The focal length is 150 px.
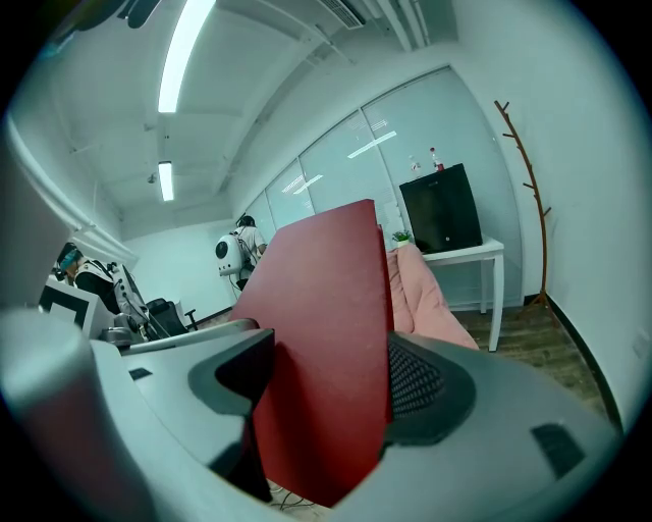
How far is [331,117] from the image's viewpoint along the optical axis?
4.940 ft

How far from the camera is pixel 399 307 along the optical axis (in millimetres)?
786

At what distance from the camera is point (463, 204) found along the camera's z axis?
0.679 meters

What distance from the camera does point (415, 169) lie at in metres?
0.936

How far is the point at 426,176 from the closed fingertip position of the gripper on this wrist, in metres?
1.043

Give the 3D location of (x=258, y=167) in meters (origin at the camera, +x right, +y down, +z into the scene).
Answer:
(-1.408, -1.839, 2.703)

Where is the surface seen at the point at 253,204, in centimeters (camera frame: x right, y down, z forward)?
(-167.3, -121.3, 315.5)

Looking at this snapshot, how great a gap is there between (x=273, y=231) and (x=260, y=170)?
1278 mm

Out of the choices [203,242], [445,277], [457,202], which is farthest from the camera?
[203,242]

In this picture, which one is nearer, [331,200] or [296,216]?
[331,200]

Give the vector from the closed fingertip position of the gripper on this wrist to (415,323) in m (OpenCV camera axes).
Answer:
(0.467, 0.291, 0.606)

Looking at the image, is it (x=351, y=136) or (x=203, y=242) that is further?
(x=203, y=242)

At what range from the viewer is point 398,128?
1149 millimetres

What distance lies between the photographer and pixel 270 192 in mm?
2636

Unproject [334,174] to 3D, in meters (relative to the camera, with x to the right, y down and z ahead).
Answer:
(0.085, -1.023, 1.747)

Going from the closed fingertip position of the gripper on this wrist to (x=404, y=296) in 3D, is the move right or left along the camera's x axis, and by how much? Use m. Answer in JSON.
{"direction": "right", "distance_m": 0.445}

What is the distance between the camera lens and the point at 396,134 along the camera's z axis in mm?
1180

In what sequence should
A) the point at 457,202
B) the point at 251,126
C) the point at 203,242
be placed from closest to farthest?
the point at 457,202
the point at 251,126
the point at 203,242

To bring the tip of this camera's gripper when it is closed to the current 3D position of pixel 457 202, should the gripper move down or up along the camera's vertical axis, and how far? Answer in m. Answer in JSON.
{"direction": "up", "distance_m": 0.373}

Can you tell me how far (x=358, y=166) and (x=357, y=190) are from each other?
0.262 meters

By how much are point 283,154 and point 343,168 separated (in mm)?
1224

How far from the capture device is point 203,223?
3.556m

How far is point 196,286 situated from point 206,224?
1.725m

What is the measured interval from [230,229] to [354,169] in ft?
13.173

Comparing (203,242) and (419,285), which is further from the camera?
(203,242)

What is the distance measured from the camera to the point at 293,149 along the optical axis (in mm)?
2014

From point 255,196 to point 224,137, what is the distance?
135.5 centimetres
